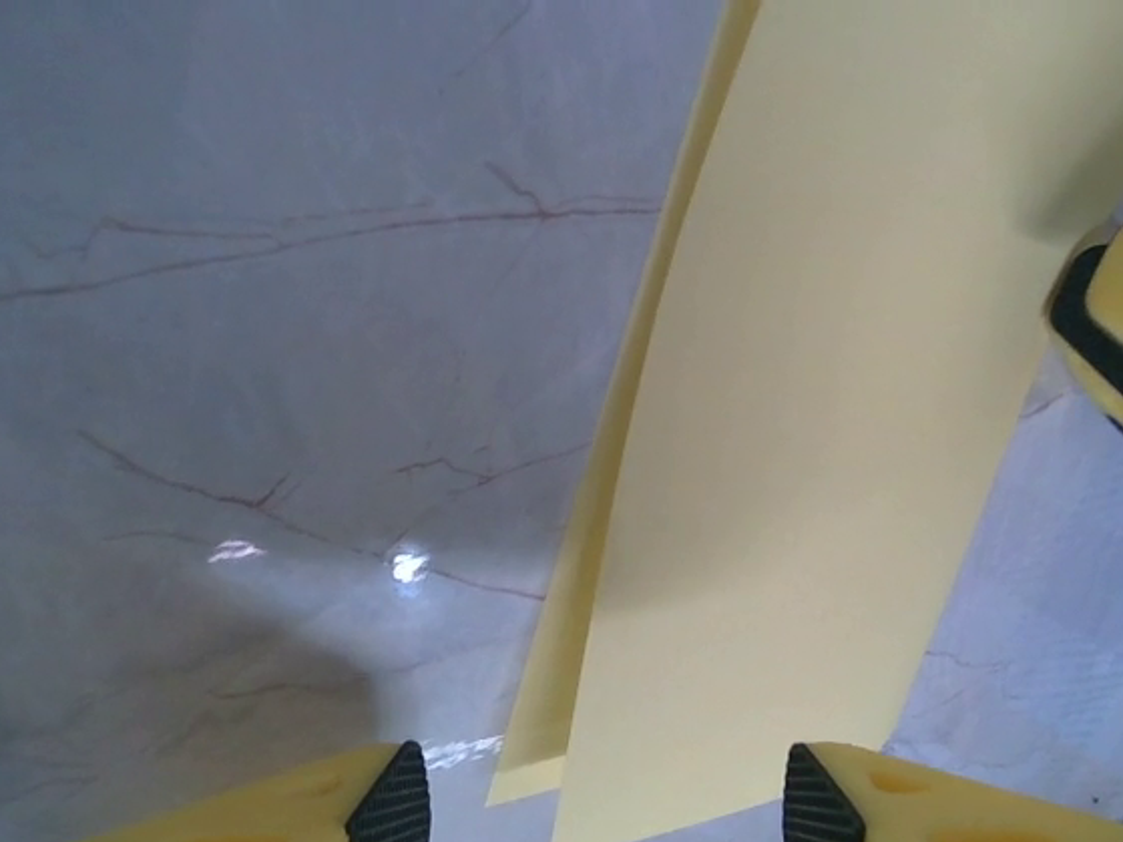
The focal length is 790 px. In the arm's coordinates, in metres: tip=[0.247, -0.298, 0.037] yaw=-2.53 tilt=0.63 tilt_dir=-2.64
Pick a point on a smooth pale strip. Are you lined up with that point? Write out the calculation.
Smooth pale strip: pixel (915, 155)
Going straight down, the gripper lands at: (517, 687)
Offset right in the picture ≈ 0.064 m
Offset up in the picture ≈ 0.063 m
Picture right, in the arm's axes = (cos(yaw), sin(yaw)) = (cos(-2.53), sin(-2.53)) = (-0.819, -0.574)
Picture up, in the arm's axes = (-sin(yaw), cos(yaw)) = (0.574, -0.819)
Move = offset right · picture right + offset up · picture up = 0.064 · (-0.819, -0.574) + 0.063 · (0.574, -0.819) = (-0.016, -0.088) m
Goal = tip + move = (0.247, -0.298) + (-0.016, -0.088) = (0.231, -0.386) m
Distance to move = √((-0.016)² + (-0.088)²) = 0.089 m
Lined up (within 0.02 m)? 0.089 ≥ 0.02, so no
